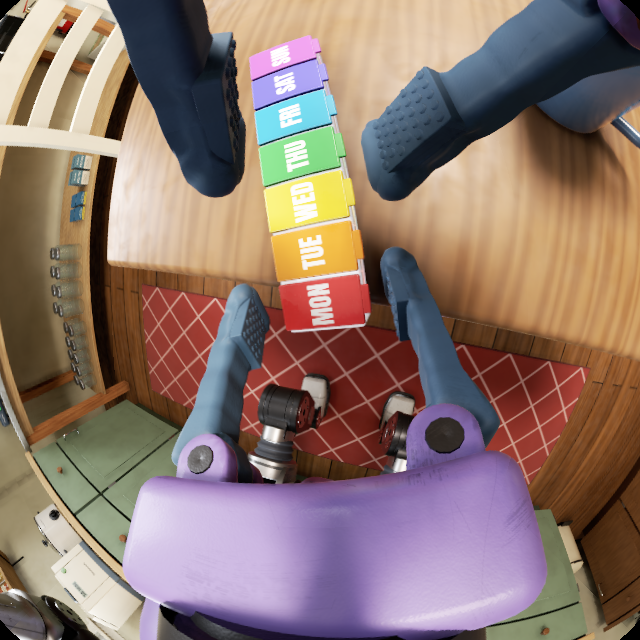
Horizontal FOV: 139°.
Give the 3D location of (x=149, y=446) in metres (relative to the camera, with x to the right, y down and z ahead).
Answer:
(-0.873, 0.648, 1.050)

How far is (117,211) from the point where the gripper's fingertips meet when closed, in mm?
229

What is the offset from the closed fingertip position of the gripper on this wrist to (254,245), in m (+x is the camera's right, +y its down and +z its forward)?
(-0.042, -0.032, 0.025)

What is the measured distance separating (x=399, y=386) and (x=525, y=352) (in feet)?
1.68

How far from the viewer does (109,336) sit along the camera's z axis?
1.42 meters

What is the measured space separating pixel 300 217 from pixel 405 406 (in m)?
0.91

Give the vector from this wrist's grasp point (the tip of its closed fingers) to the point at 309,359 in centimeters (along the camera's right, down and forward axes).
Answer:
(-4.1, 16.7, 87.3)

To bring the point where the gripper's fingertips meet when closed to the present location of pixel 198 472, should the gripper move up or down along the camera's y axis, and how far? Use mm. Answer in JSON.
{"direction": "down", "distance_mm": 56}

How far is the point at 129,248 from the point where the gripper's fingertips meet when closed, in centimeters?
19.5

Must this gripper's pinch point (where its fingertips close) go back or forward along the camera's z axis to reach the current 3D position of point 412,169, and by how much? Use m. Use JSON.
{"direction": "back", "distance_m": 0.071}

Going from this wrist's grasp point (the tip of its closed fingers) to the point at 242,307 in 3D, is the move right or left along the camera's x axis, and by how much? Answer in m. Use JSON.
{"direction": "left", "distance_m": 0.037}

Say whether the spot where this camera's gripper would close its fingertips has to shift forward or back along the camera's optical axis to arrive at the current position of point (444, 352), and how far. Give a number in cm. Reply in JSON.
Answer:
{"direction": "back", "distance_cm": 6.3}

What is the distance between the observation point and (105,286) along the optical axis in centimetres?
132.8

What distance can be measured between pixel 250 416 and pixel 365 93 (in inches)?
49.45

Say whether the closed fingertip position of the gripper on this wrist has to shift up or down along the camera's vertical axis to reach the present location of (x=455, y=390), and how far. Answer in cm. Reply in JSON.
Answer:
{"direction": "down", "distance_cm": 3.4}

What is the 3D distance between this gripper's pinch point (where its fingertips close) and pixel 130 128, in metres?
0.27

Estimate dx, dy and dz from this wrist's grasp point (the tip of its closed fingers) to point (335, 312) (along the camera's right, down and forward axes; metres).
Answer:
(0.007, 0.011, -0.006)

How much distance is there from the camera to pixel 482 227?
12.1 centimetres

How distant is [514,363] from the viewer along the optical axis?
2.581 feet

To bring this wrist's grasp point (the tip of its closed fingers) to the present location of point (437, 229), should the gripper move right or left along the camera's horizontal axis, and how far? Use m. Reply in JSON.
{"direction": "right", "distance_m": 0.063}
